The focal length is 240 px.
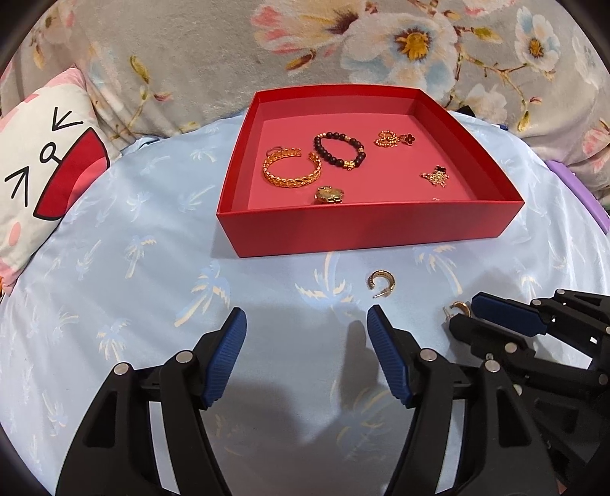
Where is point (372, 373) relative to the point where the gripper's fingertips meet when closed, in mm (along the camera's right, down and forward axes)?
(37, 34, -19)

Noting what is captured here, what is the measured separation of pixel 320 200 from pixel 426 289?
103mm

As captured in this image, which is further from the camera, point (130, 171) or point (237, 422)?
point (130, 171)

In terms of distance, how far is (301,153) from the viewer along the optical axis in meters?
0.242

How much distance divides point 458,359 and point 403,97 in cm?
33.8

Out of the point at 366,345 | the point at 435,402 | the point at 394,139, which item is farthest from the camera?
the point at 394,139

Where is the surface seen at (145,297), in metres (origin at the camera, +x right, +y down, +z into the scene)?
(-0.123, 0.039, 0.147)

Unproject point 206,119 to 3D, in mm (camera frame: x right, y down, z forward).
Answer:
(-188, -245, 370)

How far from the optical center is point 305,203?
200 millimetres

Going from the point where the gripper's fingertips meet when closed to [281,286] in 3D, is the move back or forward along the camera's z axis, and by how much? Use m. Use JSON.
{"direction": "forward", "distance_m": 0.022}

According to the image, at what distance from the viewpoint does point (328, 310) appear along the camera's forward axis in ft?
0.457

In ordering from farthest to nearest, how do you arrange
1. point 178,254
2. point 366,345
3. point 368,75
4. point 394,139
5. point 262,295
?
point 368,75 → point 394,139 → point 178,254 → point 262,295 → point 366,345

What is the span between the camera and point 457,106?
34.9 centimetres

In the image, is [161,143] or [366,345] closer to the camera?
[366,345]

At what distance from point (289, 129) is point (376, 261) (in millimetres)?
217

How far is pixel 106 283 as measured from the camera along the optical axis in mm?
156

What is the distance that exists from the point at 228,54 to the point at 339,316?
409 millimetres

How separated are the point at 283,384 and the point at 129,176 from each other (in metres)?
0.335

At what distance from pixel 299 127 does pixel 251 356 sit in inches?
10.81

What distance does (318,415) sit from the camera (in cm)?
9.7

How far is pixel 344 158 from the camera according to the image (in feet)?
0.771

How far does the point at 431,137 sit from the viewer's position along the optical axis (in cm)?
26.1

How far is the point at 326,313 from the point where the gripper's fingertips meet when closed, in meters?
0.016

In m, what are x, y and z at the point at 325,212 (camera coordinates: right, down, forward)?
(0.011, -0.020, 0.135)

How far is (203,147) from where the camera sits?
0.288 meters

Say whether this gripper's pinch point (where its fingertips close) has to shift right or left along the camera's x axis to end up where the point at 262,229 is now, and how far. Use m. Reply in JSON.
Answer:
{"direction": "left", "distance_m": 0.027}

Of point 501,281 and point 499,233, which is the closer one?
point 501,281
